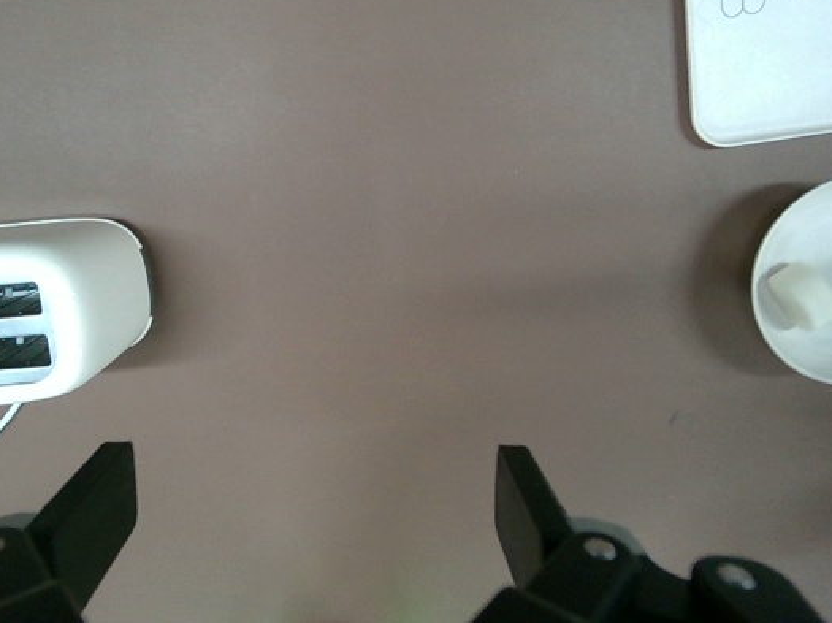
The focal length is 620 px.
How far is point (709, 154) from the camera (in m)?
0.607
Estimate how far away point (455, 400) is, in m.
0.651
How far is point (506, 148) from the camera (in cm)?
60.7
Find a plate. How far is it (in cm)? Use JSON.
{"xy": [824, 330], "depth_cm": 63.5}
